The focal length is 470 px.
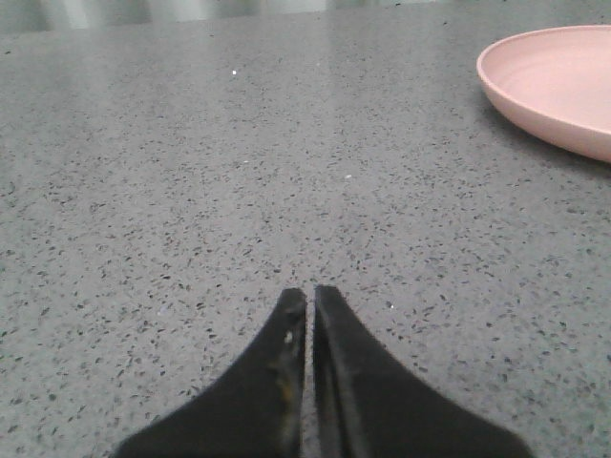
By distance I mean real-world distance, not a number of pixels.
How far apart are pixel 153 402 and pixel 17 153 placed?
0.23m

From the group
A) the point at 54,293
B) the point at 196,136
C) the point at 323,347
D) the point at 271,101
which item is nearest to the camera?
the point at 323,347

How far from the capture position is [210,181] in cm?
26.0

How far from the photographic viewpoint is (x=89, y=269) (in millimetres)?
204

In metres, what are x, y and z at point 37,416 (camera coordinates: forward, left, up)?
(0.148, 0.084, -0.064)

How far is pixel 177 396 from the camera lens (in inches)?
5.95

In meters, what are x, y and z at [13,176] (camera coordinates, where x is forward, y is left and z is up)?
(0.277, 0.170, 0.020)

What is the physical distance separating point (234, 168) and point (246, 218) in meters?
0.05

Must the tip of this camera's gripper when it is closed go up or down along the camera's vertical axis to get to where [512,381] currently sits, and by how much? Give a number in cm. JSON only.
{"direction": "down", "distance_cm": 2.1}

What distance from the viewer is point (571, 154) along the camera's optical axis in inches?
10.26

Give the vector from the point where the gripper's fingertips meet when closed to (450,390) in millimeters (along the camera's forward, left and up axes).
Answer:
(31, -45, -23)

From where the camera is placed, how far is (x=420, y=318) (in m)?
0.17

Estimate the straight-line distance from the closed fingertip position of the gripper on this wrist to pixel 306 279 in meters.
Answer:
0.07

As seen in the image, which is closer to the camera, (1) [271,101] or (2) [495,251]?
(2) [495,251]

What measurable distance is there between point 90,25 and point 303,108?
39.4 centimetres

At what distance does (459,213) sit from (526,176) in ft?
0.17

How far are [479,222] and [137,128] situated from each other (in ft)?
0.76

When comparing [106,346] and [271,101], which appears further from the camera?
[271,101]

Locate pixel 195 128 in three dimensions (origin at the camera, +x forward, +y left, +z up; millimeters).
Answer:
(319, 75, 55)

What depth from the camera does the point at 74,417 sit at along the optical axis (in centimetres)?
14.7

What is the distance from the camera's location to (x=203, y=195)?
9.77 inches

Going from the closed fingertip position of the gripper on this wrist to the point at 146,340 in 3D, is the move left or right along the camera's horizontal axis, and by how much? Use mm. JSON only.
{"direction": "left", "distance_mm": 57}

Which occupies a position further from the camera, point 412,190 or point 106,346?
point 412,190

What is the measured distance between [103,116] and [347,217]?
0.22m

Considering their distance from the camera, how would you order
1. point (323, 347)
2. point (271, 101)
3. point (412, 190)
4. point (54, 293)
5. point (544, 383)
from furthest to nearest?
point (271, 101) → point (412, 190) → point (54, 293) → point (544, 383) → point (323, 347)

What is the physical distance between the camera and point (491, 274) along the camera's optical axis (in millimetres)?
188

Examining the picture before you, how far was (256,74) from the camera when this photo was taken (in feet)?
1.32
